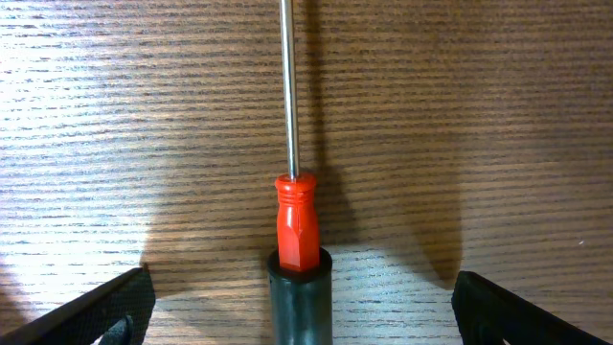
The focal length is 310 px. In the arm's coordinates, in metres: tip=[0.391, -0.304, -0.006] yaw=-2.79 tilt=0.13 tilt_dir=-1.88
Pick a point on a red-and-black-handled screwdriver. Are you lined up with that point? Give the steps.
Red-and-black-handled screwdriver: at (301, 262)
Spot straight below the gripper: (303, 285)
Error right in the picture ≈ 0.000 m
Error up in the picture ≈ 0.016 m
Picture right, in the arm's axes = (cos(yaw), sin(yaw)) = (cos(-2.79), sin(-2.79)) = (-0.939, -0.344)
Picture up, in the arm's axes = (-sin(yaw), cos(yaw)) = (0.344, -0.939)
Move = error right × picture right + error up × picture up = 0.000 × (-0.939, -0.344) + 0.016 × (0.344, -0.939) = (0.006, -0.015) m
Goal = tip + move = (0.391, -0.304) + (0.006, -0.015) = (0.397, -0.319) m
Length of the move = √(0.006² + (-0.015)²) = 0.016 m
Lined up (within 0.02 m)? 0.016 < 0.02, so yes
